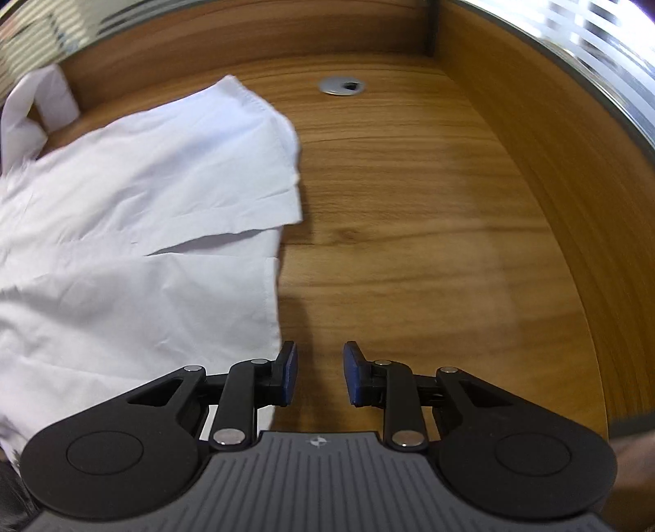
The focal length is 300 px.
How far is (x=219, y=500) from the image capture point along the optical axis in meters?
0.038

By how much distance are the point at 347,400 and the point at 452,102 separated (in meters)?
0.339

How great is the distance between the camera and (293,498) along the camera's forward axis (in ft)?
0.132

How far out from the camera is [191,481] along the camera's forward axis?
0.136 ft

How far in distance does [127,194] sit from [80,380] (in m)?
0.178

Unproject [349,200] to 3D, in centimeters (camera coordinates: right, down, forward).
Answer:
(2.6, -5.6, 22.2)

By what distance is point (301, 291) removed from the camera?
0.620ft

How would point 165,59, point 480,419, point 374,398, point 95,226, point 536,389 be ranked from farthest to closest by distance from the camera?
point 165,59, point 95,226, point 536,389, point 374,398, point 480,419

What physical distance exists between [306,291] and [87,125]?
1.720ft

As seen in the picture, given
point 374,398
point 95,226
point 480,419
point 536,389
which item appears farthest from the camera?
point 95,226

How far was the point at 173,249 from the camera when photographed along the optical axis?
21.1 centimetres

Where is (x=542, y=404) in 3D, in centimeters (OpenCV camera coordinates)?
(14.1, 7.9, 13.5)

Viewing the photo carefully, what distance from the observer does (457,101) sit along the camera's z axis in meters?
0.292

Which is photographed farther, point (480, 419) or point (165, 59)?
point (165, 59)

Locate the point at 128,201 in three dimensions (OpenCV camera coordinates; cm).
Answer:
(-17.5, -7.0, 24.1)

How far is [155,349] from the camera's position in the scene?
174 mm

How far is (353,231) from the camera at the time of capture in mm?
208

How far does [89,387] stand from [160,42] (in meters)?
0.509

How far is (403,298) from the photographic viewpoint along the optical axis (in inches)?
7.11

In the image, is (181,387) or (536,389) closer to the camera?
(181,387)

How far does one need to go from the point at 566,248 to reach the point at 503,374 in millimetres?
124

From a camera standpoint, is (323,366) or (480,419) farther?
(323,366)

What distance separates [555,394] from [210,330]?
22.6cm
